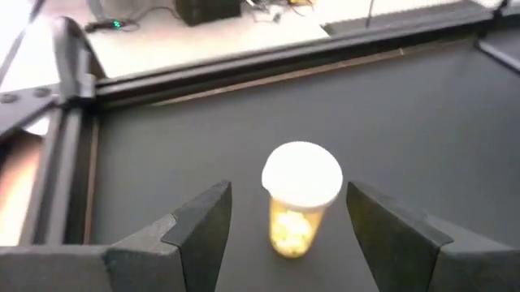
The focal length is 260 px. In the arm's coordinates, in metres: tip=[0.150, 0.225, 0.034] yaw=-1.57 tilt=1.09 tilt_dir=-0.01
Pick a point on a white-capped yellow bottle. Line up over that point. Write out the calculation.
White-capped yellow bottle: at (302, 177)
Spot straight below the gripper: (286, 194)
Offset right in the picture ≈ 0.006 m
Offset up in the picture ≈ 0.003 m
Picture right, in the arm's axes = (cos(yaw), sin(yaw)) = (cos(-1.57), sin(-1.57)) = (0.001, -1.000)
Picture up, in the arm's axes = (-sin(yaw), cos(yaw)) = (1.000, 0.001)
Move = offset right · picture right + offset up · picture up = 0.006 · (0.001, -1.000) + 0.003 · (1.000, 0.001) = (0.003, -0.006) m
Goal = tip + move = (0.150, 0.225) + (0.003, -0.006) = (0.153, 0.219) m
Distance to move = √(0.003² + (-0.006)²) = 0.007 m
Lined up to begin with (within 0.02 m)? 0.007 < 0.02, so yes
